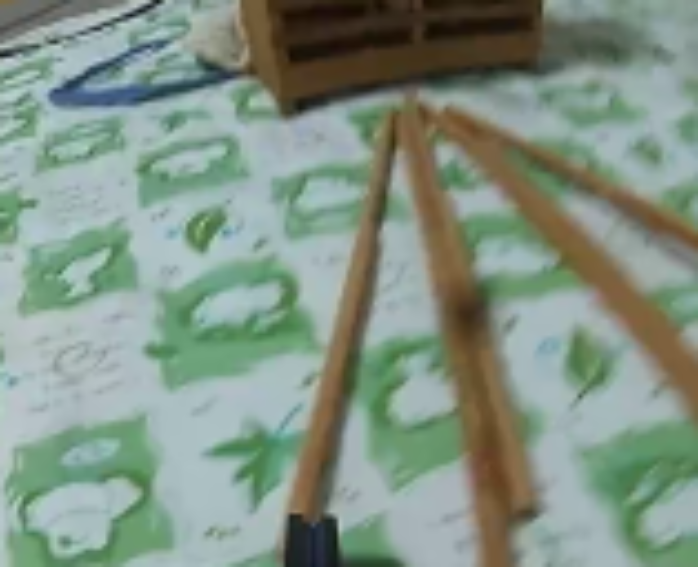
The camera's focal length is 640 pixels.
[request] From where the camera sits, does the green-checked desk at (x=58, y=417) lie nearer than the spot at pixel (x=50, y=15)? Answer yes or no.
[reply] Yes
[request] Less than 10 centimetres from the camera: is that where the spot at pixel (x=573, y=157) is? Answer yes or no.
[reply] No
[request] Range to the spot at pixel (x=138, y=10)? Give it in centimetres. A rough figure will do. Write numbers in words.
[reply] Forty-four centimetres
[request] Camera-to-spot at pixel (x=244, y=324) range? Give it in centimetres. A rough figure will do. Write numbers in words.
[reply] Nineteen centimetres
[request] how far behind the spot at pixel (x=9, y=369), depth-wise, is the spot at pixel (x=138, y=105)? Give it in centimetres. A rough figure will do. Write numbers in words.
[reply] Thirteen centimetres
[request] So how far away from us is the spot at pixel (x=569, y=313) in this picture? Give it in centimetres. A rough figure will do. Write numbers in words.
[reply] Nineteen centimetres
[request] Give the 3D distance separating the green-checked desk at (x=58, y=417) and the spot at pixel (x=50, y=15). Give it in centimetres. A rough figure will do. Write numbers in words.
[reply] Forty-seven centimetres
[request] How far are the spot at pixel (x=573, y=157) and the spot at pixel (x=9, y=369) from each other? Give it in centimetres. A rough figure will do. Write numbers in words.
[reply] Twenty-two centimetres
